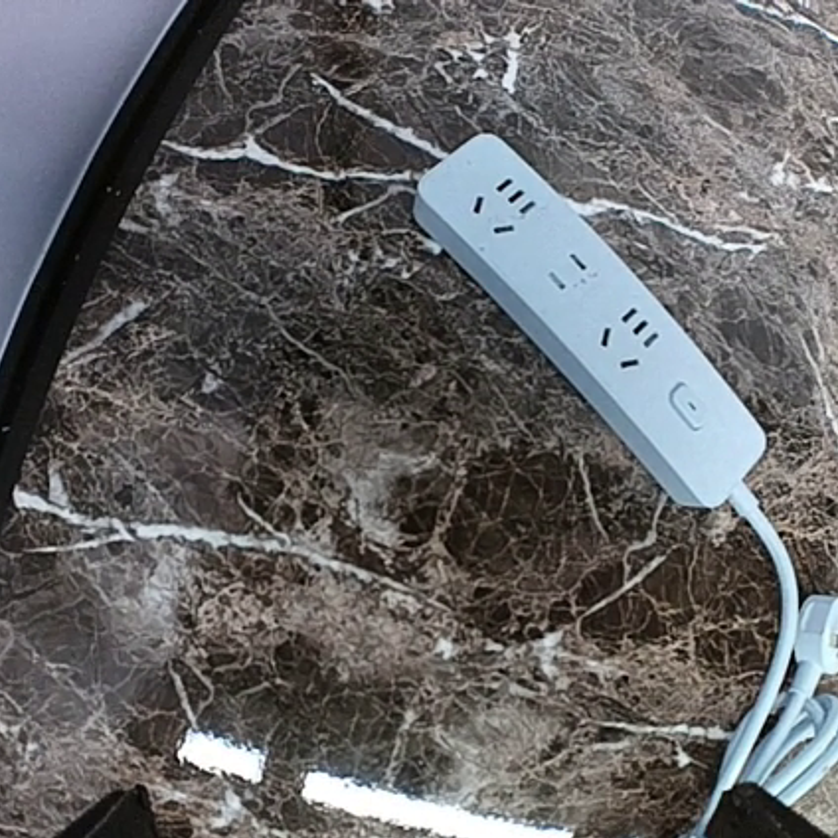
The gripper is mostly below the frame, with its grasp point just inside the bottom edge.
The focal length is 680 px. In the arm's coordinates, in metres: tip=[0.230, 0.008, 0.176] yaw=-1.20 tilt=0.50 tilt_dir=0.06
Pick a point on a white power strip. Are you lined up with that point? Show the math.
White power strip: at (485, 202)
Going straight down, the gripper lands at: (367, 642)
Error right in the image ≈ 0.046 m
Error up in the image ≈ 0.167 m
Image right, in the arm's axes = (cos(yaw), sin(yaw)) = (cos(-1.20), sin(-1.20)) = (0.362, -0.932)
Image up, in the arm's axes = (-sin(yaw), cos(yaw)) = (0.932, 0.362)
Move = error right · image right + error up · image up = 0.046 · (0.362, -0.932) + 0.167 · (0.932, 0.362) = (0.172, 0.018) m
Target = tip + move = (0.230, 0.008) + (0.172, 0.018) = (0.402, 0.026) m
Distance to move = √(0.172² + 0.018²) = 0.173 m
Lined up (within 0.02 m)? 0.173 ≥ 0.02, so no
